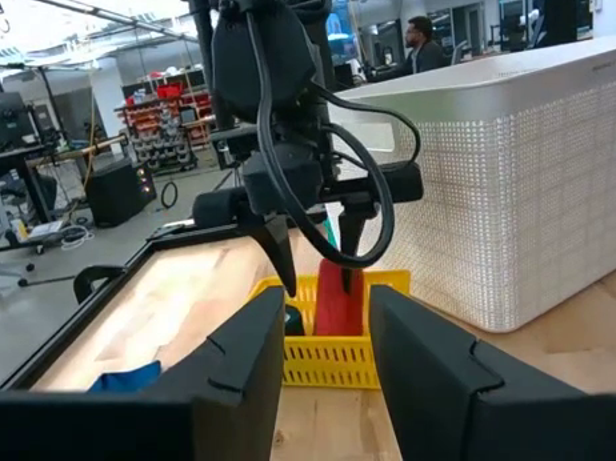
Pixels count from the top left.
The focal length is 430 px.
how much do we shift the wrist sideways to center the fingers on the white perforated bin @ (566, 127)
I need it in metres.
0.193 m to the right
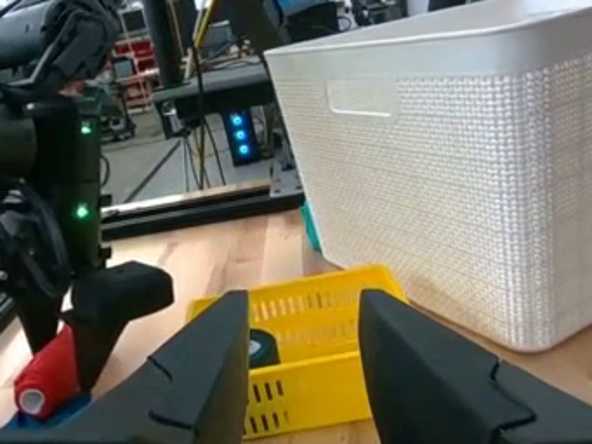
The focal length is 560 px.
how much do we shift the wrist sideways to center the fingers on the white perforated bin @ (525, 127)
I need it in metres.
0.137 m to the right
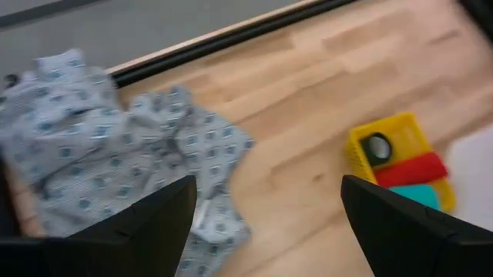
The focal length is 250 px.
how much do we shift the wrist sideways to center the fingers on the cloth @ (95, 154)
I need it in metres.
0.191 m to the left
